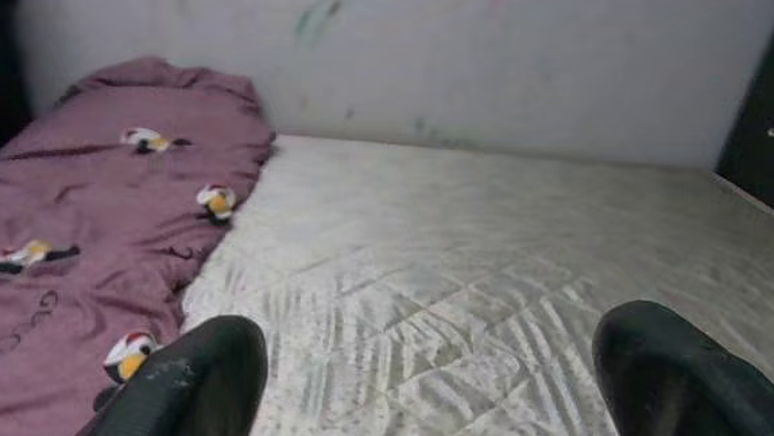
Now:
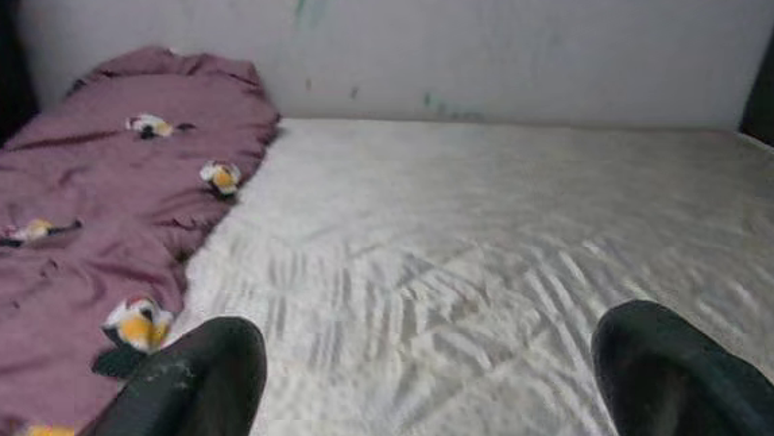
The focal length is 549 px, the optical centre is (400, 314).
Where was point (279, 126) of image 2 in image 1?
[274, 144]
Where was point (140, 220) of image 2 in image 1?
[138, 247]
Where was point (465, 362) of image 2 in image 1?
[449, 411]
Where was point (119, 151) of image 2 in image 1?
[115, 167]
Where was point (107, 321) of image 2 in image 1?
[107, 358]
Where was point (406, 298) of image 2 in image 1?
[394, 341]
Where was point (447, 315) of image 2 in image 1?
[432, 360]
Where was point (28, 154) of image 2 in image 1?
[24, 165]
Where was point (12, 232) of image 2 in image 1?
[10, 254]
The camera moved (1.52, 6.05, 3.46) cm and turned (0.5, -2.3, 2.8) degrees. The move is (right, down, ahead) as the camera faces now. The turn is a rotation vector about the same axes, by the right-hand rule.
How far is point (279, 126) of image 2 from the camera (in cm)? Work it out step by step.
In image 1: (274, 144)
Lens distortion: small
Corrected for the turn = (274, 144) rotated by (-0.5, 2.3, -2.8) degrees = (289, 156)
Disparity in y = 156 - 126 = 30 px
Pixels from centre = 156 - 314 = -158 px
Depth = (focal length * move down - pixels from centre * move ahead) / disparity = (549 * 6.05 - (-158) * 3.46) / 30 = (3321.45 - (-546.68)) / 30 = 3868.13 / 30 = 128.9 cm
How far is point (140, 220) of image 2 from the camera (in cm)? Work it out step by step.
In image 1: (138, 247)
Lens distortion: small
Corrected for the turn = (138, 247) rotated by (-0.5, 2.3, -2.8) degrees = (162, 265)
Disparity in y = 265 - 220 = 45 px
Pixels from centre = 265 - 314 = -49 px
Depth = (focal length * move down - pixels from centre * move ahead) / disparity = (549 * 6.05 - (-49) * 3.46) / 45 = (3321.45 - (-169.54)) / 45 = 3490.99 / 45 = 77.6 cm
